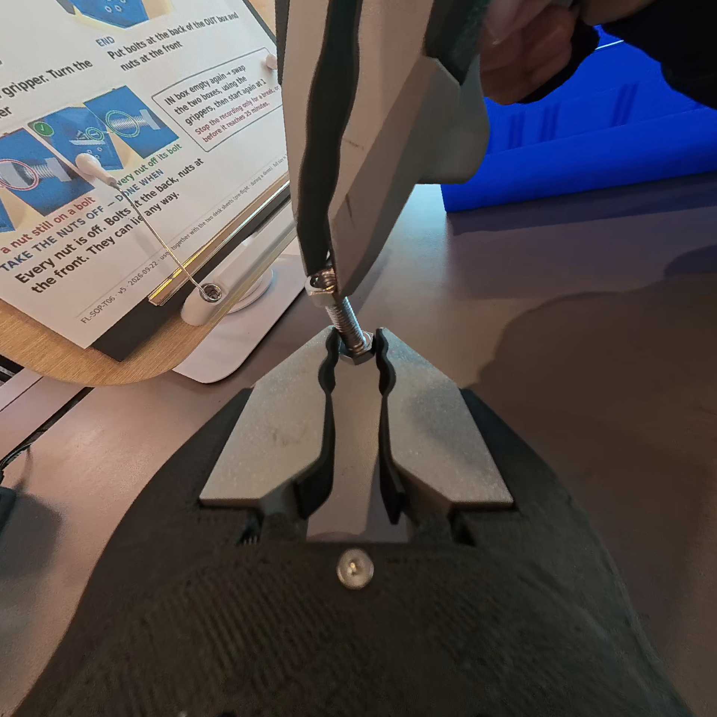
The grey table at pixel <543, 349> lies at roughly 19.1 cm from the camera.
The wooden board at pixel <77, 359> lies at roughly 14.9 cm from the camera.
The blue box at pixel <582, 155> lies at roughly 24.9 cm from the camera.
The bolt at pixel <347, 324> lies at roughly 12.6 cm from the camera.
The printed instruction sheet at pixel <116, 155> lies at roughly 17.2 cm from the camera.
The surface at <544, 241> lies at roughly 25.2 cm from the camera.
